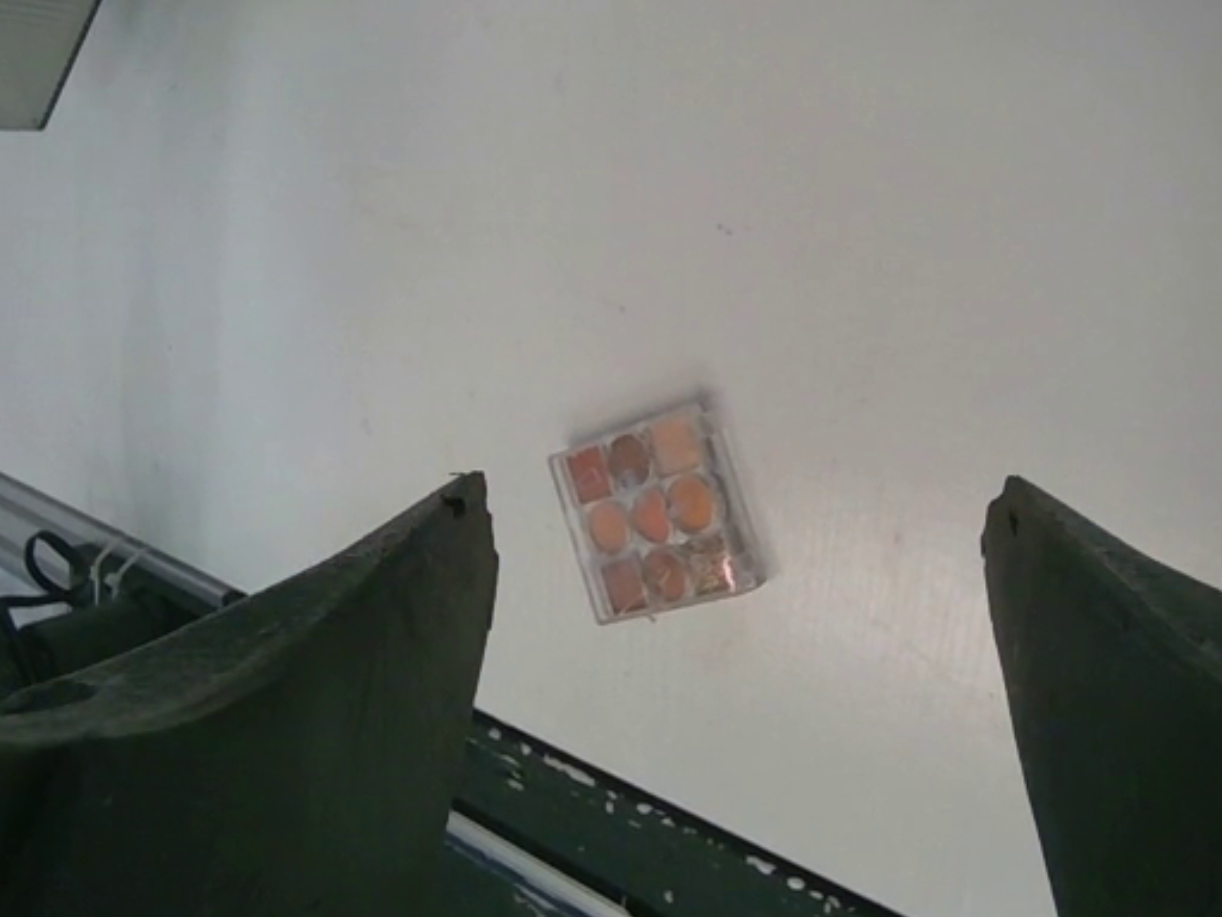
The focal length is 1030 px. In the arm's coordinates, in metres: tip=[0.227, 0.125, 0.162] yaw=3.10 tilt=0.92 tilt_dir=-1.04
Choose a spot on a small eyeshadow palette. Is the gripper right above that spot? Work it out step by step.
Small eyeshadow palette: at (647, 481)
Where the gripper would land: (1076, 363)
Offset right in the image ≈ -0.144 m
Offset up in the image ≈ -0.054 m
Image right, in the arm's axes = (cos(yaw), sin(yaw)) = (cos(3.10), sin(3.10)) = (-0.999, 0.042)
Image up, in the arm's axes = (-sin(yaw), cos(yaw)) = (-0.042, -0.999)
Move = offset right × image right + offset up × image up = -0.144 × (-0.999, 0.042) + (-0.054) × (-0.042, -0.999) = (0.146, 0.048) m
Target = tip + move = (0.227, 0.125) + (0.146, 0.048) = (0.373, 0.173) m
Distance to move = √(0.146² + 0.048²) = 0.154 m
Lined up (within 0.02 m)? 0.154 ≥ 0.02, so no
